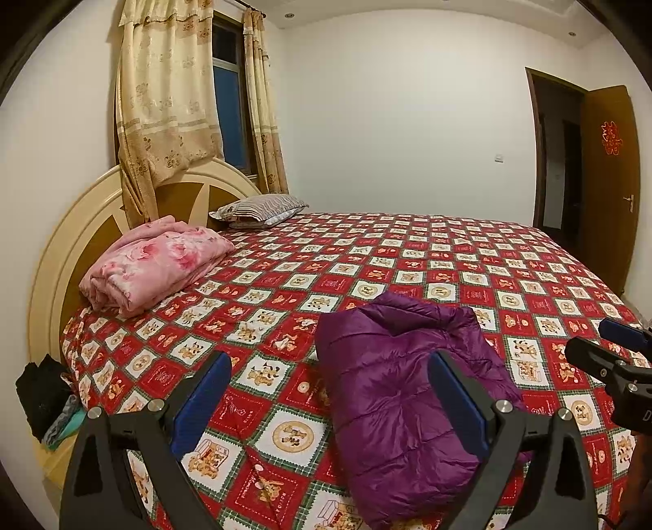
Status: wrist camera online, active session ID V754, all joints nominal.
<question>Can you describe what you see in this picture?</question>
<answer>A bed with a red patterned cover holds a purple puffy item, a pink blanket and a striped pillow, with gripper arms in front and a curtained window and a door behind.</answer>
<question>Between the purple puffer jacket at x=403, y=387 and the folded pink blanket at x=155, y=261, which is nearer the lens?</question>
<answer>The purple puffer jacket.</answer>
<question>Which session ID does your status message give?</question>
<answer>V754</answer>
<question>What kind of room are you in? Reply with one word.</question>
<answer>Bedroom</answer>
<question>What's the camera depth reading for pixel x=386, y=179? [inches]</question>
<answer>84.6 in.</answer>
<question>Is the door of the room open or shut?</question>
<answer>It is open</answer>
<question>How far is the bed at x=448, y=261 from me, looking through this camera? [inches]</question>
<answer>29.8 in.</answer>
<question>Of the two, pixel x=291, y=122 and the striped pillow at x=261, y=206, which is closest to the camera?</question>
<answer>The striped pillow at x=261, y=206.</answer>
